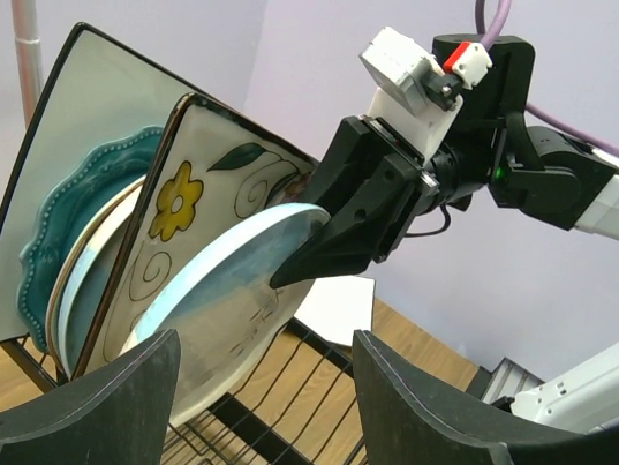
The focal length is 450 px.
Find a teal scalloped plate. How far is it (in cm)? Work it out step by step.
Location: (114, 164)
Edges: (22, 316), (121, 139)
Size in pixels = √((121 − 22)² + (316 − 139)²) = 203 px
Real size ≈ 12.9 cm
Depth = focal length × real size / size in pixels = 450 × 12.9 / 203 = 28.6 cm
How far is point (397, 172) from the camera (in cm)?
28.4
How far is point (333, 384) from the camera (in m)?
0.69
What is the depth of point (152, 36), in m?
0.74
